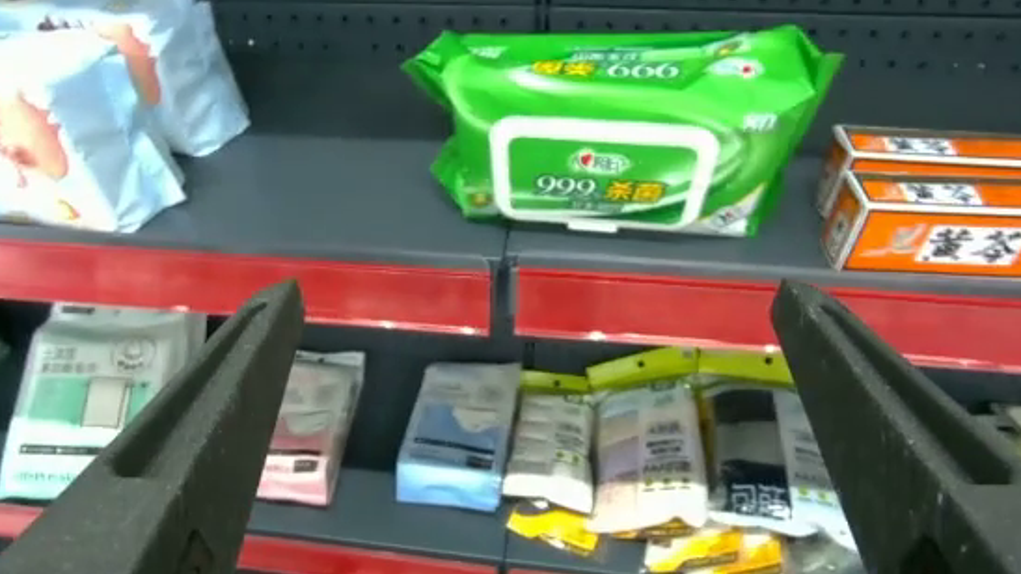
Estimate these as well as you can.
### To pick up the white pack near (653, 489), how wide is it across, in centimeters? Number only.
10.9

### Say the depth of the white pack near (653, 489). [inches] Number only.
24.7

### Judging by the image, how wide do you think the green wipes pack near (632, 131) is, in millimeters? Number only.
104

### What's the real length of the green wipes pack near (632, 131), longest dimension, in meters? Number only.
0.180

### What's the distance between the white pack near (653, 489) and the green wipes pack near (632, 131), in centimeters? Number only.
42.8

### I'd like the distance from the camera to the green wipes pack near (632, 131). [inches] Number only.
12.1

